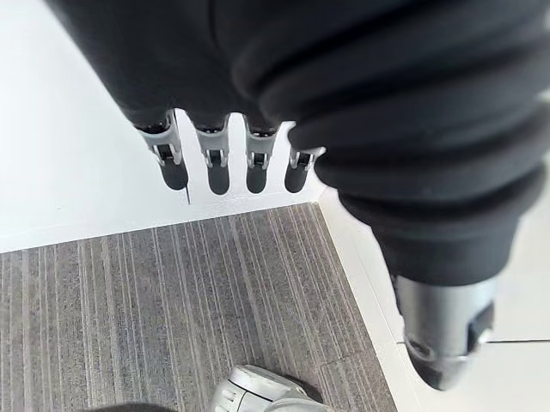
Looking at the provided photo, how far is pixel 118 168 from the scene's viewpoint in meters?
0.406

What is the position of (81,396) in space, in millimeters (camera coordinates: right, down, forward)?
(-392, 357, 503)

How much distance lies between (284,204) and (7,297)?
2.206 ft

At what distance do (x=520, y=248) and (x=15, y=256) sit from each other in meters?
0.924

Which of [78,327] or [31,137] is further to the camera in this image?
[78,327]

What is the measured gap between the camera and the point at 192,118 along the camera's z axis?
0.109 m

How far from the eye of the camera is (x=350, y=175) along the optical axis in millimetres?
69

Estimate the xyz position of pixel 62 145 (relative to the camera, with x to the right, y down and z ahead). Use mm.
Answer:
(-278, -86, 330)

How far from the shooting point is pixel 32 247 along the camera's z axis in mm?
594

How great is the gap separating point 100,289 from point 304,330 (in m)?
0.491

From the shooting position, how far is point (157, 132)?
109 millimetres

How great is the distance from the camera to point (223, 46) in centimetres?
6.2

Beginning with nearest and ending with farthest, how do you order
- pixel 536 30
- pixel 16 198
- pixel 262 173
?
1. pixel 536 30
2. pixel 262 173
3. pixel 16 198

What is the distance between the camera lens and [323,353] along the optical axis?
0.649 m

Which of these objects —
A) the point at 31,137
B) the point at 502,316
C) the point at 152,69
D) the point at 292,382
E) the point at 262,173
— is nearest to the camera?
the point at 152,69

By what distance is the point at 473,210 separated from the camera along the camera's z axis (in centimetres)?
6.1

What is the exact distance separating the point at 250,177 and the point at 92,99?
23.5 cm

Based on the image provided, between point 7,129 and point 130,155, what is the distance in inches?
5.07

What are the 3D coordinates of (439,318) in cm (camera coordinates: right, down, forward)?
(4.9, 3.3, 8.1)

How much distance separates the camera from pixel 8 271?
0.562 metres

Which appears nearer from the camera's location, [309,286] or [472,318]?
[472,318]

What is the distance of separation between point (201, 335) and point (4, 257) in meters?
0.466

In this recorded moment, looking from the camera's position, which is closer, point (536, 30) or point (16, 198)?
point (536, 30)
